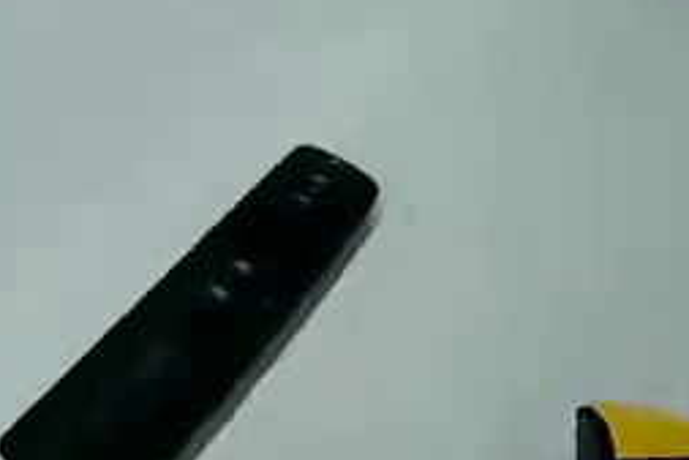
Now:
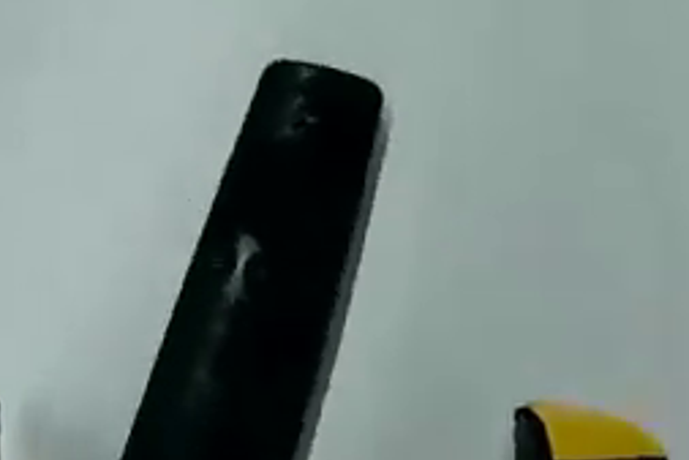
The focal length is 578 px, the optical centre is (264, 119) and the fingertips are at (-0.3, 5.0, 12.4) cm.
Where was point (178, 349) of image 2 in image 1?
[137, 327]
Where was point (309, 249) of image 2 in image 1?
[279, 281]
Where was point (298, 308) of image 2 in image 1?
[256, 310]
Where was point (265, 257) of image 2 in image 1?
[250, 276]
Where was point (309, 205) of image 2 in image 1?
[288, 251]
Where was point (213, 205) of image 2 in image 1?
[212, 230]
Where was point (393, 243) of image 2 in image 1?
[354, 301]
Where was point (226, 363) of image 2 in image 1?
[189, 338]
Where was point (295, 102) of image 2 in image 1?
[307, 177]
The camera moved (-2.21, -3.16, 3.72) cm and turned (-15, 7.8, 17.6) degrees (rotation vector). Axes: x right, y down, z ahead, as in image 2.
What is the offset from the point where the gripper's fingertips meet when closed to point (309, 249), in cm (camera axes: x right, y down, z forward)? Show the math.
In image 1: (279, 281)
Lens distortion: small
With the camera's turn undone = (279, 281) rotated by (15, -7.8, -17.6) degrees = (226, 128)
Shift in y = 128 − 249 = -121 px
Pixels from centre = 128 − 119 = 9 px
Depth = (focal length × move down − pixels from centre × move ahead) ÷ shift = (578 × (-3.16) − 9 × 3.72) ÷ (-121) = (-1826.48 − 33.48) ÷ (-121) = -1859.96 ÷ (-121) = 15.4 cm
Right of the camera = (x − centre x) × depth ÷ focal length = (309 − 264) × 15.4 ÷ 578 = 1.2 cm
Down from the camera = (y − centre y) × depth ÷ focal length = (249 − 119) × 15.4 ÷ 578 = 3.5 cm
Offset = (right, down, depth) − fingertips = (1.2, 3.5, 15.4) − (-0.3, 5.0, 12.4) = (1.5, -1.5, 3.0) cm
Is that point where the fingertips would close? no
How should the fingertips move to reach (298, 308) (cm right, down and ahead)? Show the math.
In image 1: (256, 310)
Lens distortion: small
With the camera's turn undone = (256, 310) rotated by (15, -7.8, -17.6) degrees = (213, 160)
Shift in y = 160 − 308 = -148 px
Pixels from centre = 160 − 119 = 41 px
Depth = (focal length × move down − pixels from centre × move ahead) ÷ shift = (578 × (-3.16) − 41 × 3.72) ÷ (-148) = (-1826.48 − 152.52) ÷ (-148) = -1979 ÷ (-148) = 13.4 cm
Right of the camera ≈ 0.8 cm
Down from the camera ≈ 4.6 cm
Offset = (right, down, depth) − fingertips = (0.8, 4.6, 13.4) − (-0.3, 5.0, 12.4) = (1.1, -0.4, 1.0) cm
Is that point where the fingertips would close? maybe
